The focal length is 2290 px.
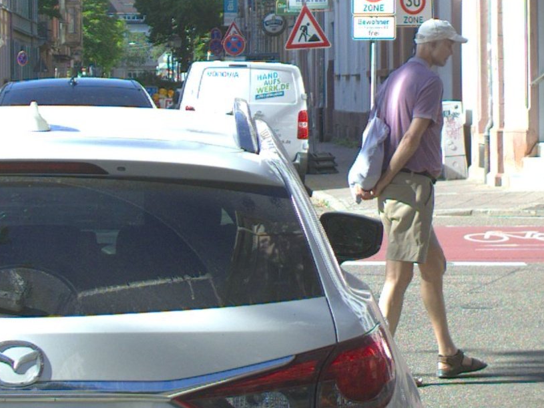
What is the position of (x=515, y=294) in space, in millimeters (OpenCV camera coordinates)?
(1674, 619, 15810)

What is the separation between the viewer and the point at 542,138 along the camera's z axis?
3010 centimetres

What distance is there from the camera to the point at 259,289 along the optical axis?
4.66 metres

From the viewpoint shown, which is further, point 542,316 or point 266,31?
point 266,31

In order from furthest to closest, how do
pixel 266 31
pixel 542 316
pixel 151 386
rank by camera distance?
pixel 266 31, pixel 542 316, pixel 151 386

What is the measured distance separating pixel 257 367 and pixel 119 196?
578 mm

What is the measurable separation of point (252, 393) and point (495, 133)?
94.5 ft

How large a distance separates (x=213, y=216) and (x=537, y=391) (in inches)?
261

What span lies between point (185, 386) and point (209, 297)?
195 millimetres

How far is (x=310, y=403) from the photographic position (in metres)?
4.62

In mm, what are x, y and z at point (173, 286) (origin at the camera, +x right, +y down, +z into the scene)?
(-221, 186, 5178)

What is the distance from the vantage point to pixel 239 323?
4.60m

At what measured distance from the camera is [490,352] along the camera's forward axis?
12774 millimetres

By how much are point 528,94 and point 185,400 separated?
26066mm

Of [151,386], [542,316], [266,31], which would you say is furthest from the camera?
[266,31]

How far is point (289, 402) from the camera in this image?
4.54 m

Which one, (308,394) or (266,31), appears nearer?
(308,394)

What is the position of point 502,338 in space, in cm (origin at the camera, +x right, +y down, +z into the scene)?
(135, 78, 1342)

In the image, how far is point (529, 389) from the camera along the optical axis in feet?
36.9

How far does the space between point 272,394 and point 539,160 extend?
2582cm

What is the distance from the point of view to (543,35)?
30.0 meters

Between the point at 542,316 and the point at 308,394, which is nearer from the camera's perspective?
the point at 308,394

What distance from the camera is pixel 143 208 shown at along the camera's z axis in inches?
193
